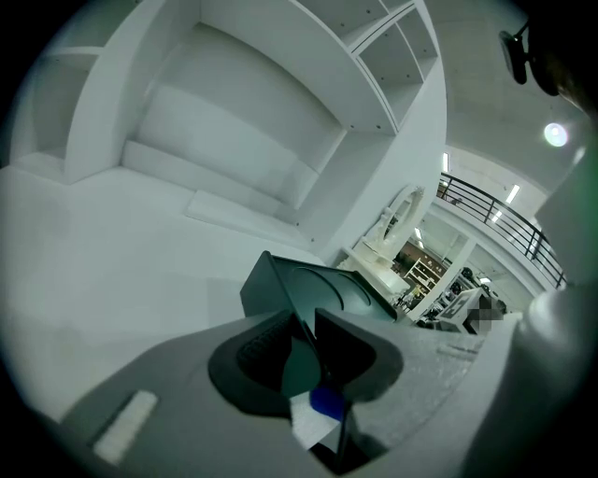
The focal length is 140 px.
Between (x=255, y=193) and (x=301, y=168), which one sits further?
(x=301, y=168)

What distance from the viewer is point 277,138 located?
17.45 inches

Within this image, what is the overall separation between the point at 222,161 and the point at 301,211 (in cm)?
37.2

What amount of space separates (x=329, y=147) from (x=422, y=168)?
109.1 cm

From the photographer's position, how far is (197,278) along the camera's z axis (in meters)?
0.17

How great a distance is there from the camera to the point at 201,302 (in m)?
0.14

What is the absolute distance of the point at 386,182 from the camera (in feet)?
2.75

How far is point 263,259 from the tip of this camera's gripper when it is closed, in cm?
7.6

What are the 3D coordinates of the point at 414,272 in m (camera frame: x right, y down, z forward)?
(4.463, 1.277, 4.594)

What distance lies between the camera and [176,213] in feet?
0.79

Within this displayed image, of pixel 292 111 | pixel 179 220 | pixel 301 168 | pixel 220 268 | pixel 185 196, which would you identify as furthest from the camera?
pixel 301 168

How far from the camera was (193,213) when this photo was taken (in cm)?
27.6

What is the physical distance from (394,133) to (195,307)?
0.64 metres

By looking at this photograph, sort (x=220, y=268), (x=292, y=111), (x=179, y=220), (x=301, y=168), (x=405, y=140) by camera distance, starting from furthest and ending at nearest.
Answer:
1. (x=405, y=140)
2. (x=301, y=168)
3. (x=292, y=111)
4. (x=179, y=220)
5. (x=220, y=268)

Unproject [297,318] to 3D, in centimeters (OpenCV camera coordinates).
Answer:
(-0.3, 6.7, 10.9)

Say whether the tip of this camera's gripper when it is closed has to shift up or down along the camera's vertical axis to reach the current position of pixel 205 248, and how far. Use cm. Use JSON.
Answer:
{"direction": "up", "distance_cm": 3.8}

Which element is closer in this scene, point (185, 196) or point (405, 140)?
point (185, 196)

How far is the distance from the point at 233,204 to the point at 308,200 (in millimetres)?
316

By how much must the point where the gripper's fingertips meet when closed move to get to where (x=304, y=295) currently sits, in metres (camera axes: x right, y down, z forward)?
(-0.004, 0.010, 0.042)

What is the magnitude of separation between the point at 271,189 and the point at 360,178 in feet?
1.10

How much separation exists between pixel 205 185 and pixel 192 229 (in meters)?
0.24

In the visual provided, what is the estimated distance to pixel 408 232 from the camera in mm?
1444

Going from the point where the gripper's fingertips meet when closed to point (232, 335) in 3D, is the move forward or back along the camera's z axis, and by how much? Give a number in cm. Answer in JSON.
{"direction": "back", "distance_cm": 4.6}

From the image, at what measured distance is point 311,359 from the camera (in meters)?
0.09

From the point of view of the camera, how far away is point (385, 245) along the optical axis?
1212 millimetres

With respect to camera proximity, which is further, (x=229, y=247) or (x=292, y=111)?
(x=292, y=111)

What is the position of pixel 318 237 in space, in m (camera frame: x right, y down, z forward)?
(0.065, -0.008, 0.521)
